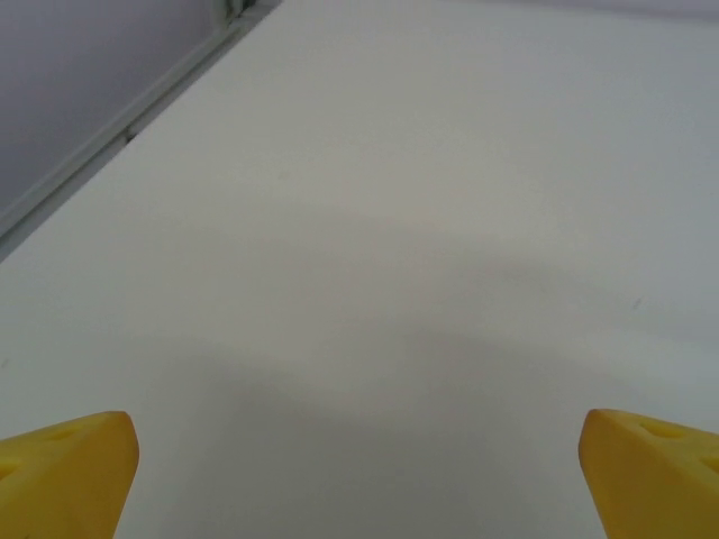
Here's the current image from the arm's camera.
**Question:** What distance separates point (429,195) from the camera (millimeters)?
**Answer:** I'd say 240 millimeters.

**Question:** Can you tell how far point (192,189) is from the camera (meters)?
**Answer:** Close to 0.249 meters.

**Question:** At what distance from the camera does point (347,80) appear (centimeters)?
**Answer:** About 32.2 centimeters.

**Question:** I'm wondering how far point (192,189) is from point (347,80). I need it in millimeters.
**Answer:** About 147 millimeters apart.

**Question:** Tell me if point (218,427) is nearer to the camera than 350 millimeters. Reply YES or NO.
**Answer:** YES

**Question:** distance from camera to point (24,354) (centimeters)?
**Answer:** Its depth is about 18.4 centimeters.

